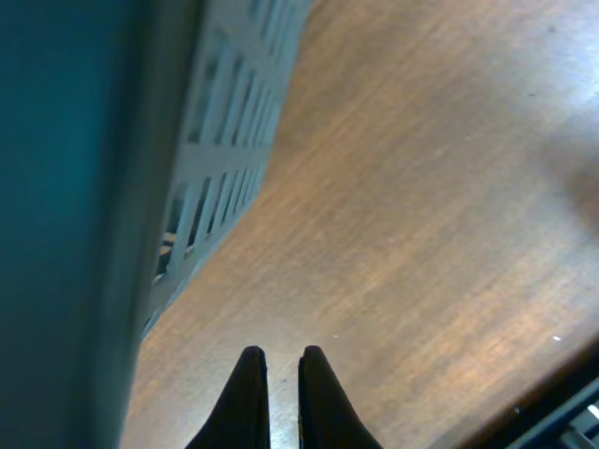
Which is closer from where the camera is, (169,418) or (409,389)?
(409,389)

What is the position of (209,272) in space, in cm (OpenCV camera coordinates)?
(-7.3, 3.9, 32.8)

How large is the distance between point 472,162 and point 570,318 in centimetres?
13.8

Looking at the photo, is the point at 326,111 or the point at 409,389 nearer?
the point at 326,111

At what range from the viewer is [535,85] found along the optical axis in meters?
0.275

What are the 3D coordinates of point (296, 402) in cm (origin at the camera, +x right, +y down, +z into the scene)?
(-0.3, 14.8, 33.6)

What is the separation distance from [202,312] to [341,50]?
0.230 meters

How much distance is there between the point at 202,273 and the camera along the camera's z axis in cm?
32.9

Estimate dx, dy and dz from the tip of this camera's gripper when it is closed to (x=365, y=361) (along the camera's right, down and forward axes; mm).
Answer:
(53, 75, 227)

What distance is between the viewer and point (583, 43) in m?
0.267

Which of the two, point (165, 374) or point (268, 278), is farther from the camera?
point (165, 374)

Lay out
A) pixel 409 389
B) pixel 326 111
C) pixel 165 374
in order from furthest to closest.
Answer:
pixel 165 374 > pixel 409 389 > pixel 326 111

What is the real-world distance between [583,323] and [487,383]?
8.3 centimetres

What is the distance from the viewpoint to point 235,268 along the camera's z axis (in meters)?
0.324

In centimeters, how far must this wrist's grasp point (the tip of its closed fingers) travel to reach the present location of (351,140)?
22.6

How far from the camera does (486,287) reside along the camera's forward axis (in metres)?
0.300

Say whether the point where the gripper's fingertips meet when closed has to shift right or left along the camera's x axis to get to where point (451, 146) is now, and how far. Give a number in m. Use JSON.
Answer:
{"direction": "right", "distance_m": 0.109}

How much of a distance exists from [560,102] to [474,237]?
10.8 cm

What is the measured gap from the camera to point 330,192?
0.305m

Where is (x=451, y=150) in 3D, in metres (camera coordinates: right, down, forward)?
(0.108, -0.053, 0.289)

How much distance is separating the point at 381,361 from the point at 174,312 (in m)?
0.174

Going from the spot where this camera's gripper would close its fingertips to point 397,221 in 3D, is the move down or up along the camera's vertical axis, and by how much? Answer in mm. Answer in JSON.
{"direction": "up", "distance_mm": 36}

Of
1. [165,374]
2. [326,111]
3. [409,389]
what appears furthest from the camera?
[165,374]

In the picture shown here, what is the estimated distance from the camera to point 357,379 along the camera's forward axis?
32.5 cm

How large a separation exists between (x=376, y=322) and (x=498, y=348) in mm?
94

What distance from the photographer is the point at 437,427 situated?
323 millimetres

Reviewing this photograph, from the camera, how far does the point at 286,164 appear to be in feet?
1.004
